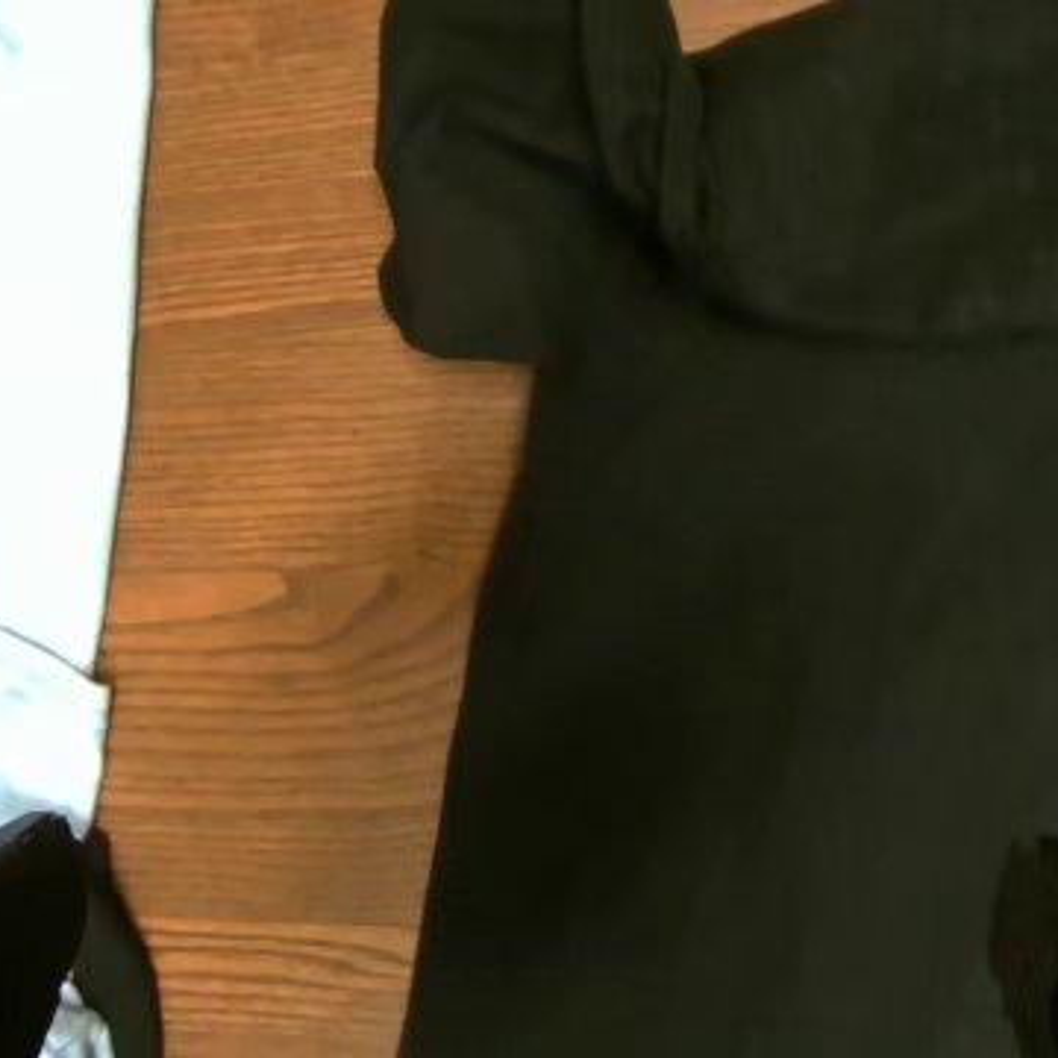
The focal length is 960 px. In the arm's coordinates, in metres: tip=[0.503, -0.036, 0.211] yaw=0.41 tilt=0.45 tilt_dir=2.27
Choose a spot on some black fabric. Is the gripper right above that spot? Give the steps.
Black fabric: at (983, 280)
Where the gripper would land: (630, 619)
Gap right in the image ≈ 0.105 m
Gap up in the image ≈ 0.106 m
Image right, in the arm's axes = (cos(yaw), sin(yaw)) = (cos(0.41), sin(0.41)) = (0.917, 0.399)
Image up, in the arm's axes = (-sin(yaw), cos(yaw)) = (-0.399, 0.917)
Move = gap right × image right + gap up × image up = 0.105 × (0.917, 0.399) + 0.106 × (-0.399, 0.917) = (0.054, 0.139) m
Goal = tip + move = (0.503, -0.036) + (0.054, 0.139) = (0.557, 0.103) m
Distance to move = √(0.054² + 0.139²) = 0.149 m
Lined up (within 0.02 m)? 0.149 ≥ 0.02, so no
